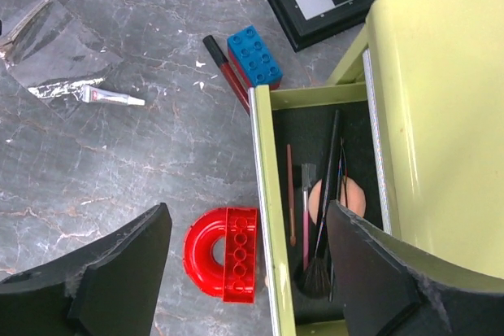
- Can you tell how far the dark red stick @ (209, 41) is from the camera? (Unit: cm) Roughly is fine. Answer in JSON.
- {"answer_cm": 40}
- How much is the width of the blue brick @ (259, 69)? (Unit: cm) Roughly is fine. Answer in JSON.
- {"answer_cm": 4}
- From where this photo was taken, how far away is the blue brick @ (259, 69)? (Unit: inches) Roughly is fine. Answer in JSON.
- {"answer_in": 14}
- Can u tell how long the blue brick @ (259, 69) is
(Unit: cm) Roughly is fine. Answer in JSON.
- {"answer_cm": 6}
